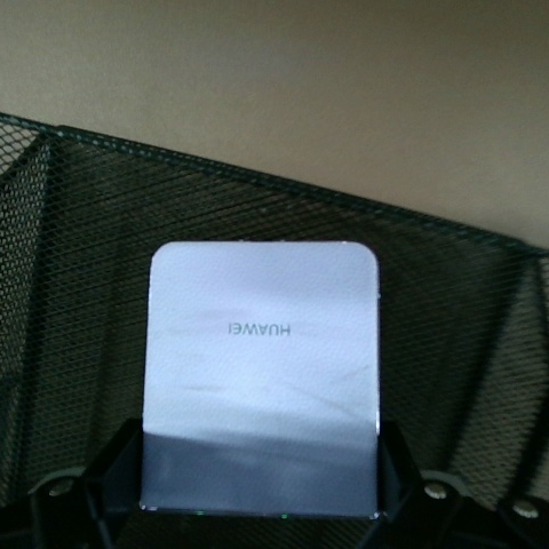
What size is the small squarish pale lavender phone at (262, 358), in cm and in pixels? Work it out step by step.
Actual size ≈ 8.7 cm
Endpoints: (258, 515), (265, 241)
Size in pixels = √((265 − 258)² + (515 − 241)²) = 274 px
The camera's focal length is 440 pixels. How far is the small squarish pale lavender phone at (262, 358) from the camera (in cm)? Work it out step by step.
Distance = focal length × actual size / size in pixels = 440 × 8.7 / 274 = 14.0 cm
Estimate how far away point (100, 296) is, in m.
0.23
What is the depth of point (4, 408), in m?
0.23
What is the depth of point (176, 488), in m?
0.14
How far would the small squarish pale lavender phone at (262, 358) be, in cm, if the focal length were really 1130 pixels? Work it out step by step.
Distance = focal length × actual size / size in pixels = 1130 × 8.7 / 274 = 35.9 cm
